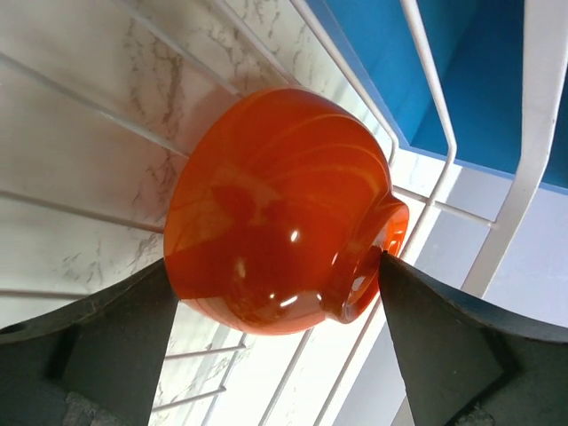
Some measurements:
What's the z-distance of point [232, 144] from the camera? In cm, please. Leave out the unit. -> 11.3
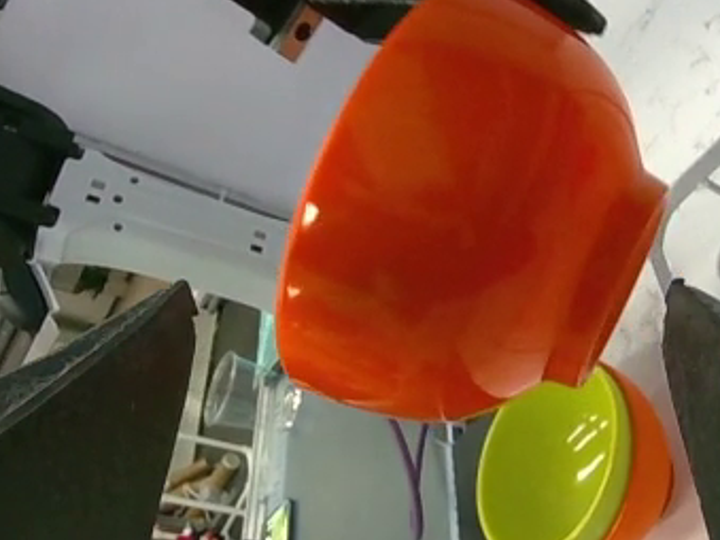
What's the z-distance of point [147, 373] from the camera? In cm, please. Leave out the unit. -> 13.0
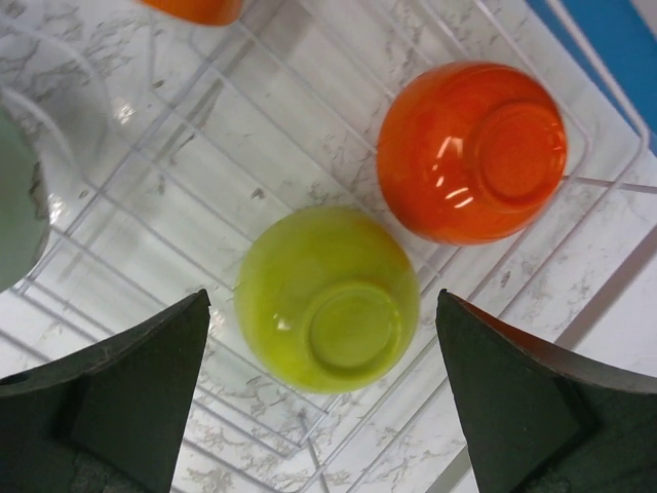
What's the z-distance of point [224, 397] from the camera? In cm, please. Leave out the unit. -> 27.6
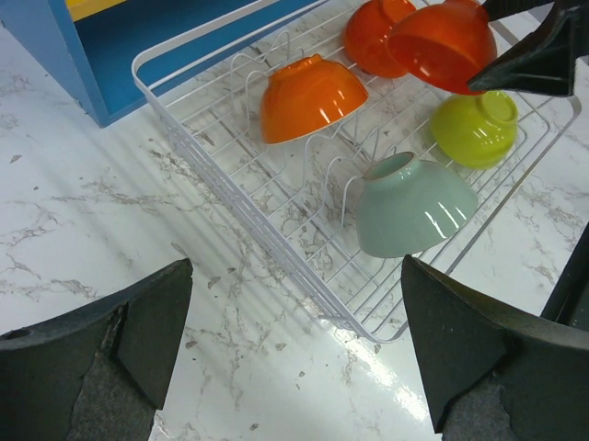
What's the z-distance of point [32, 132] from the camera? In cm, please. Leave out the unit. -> 36.1
